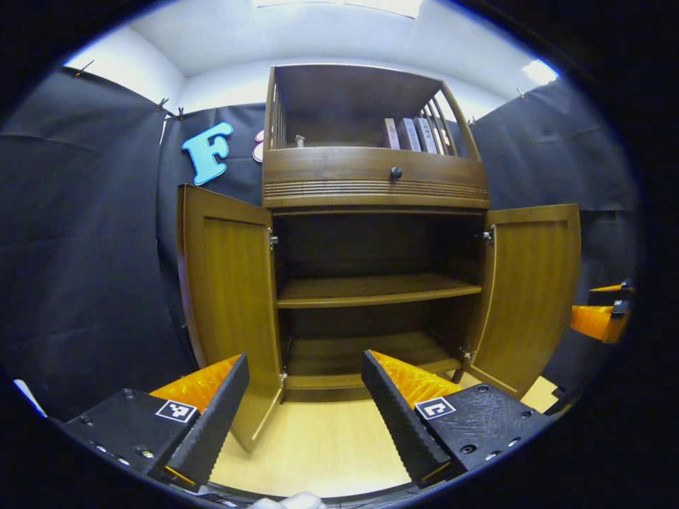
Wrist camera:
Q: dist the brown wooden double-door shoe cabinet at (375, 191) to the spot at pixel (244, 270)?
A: 31.6 cm
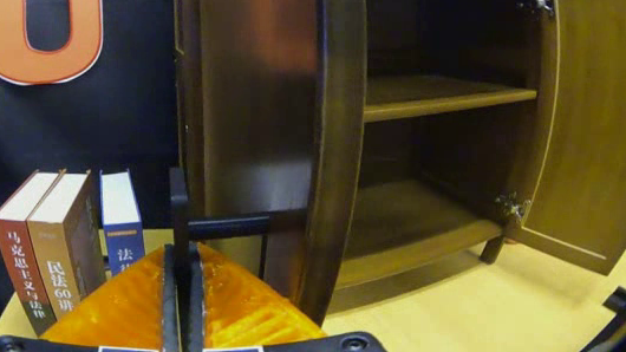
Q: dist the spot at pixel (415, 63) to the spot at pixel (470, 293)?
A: 57.3 cm
